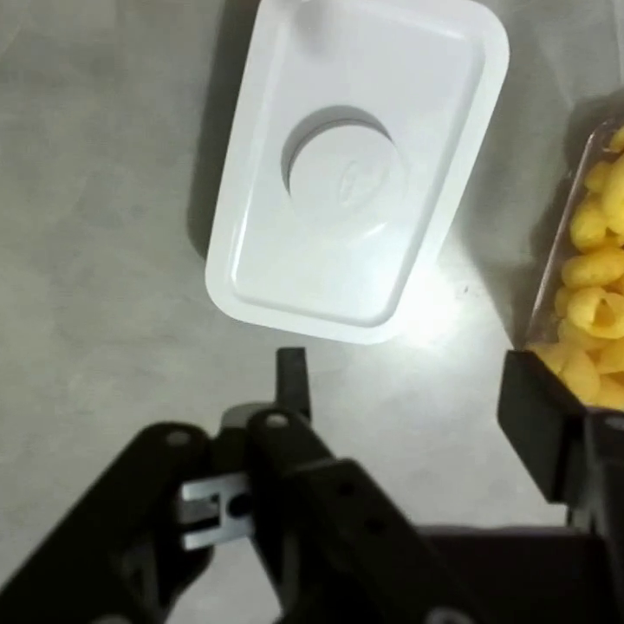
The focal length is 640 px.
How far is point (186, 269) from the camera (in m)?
0.34
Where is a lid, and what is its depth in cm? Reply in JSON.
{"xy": [373, 72], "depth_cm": 28.8}
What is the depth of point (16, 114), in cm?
29.8
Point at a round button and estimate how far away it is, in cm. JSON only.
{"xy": [347, 176], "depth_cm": 31.1}
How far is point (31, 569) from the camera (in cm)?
8.5
